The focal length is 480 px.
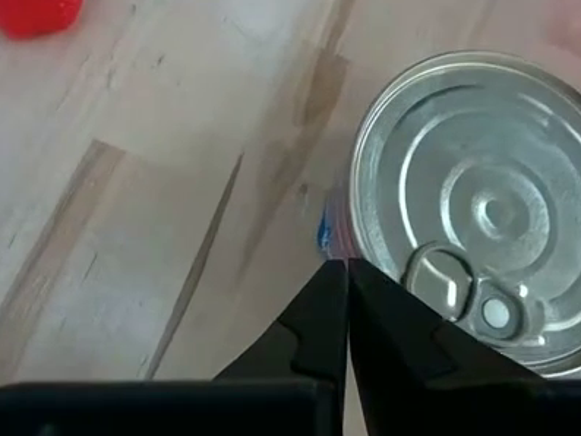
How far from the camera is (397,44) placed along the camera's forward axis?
0.177 meters

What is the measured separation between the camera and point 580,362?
0.112 meters

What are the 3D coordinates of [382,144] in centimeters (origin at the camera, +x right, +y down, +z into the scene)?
(2.4, -1.9, 12.3)

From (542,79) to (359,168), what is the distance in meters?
0.059

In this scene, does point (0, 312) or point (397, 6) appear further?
point (397, 6)

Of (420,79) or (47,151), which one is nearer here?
(420,79)

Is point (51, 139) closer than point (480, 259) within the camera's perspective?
No

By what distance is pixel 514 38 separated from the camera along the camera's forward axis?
0.188 meters

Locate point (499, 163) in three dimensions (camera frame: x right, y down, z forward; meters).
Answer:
(0.058, -0.015, 0.128)

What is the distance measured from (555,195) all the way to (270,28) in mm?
110

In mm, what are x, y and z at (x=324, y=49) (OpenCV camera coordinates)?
(12, -62, 171)

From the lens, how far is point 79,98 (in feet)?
0.497

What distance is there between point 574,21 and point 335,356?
0.203 meters

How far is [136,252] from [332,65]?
9.3 cm

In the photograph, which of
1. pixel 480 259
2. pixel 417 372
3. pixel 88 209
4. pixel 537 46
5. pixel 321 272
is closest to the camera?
pixel 417 372

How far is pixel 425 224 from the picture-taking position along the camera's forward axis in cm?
12.1

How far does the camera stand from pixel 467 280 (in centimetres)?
11.7

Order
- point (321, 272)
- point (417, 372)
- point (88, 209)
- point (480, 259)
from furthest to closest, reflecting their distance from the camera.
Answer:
point (88, 209) > point (480, 259) > point (321, 272) > point (417, 372)

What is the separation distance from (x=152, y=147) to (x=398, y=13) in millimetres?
107

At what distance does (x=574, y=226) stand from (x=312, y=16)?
11.4 centimetres

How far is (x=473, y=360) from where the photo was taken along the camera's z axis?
0.062m

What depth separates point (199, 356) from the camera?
138mm

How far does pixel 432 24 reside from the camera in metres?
0.182
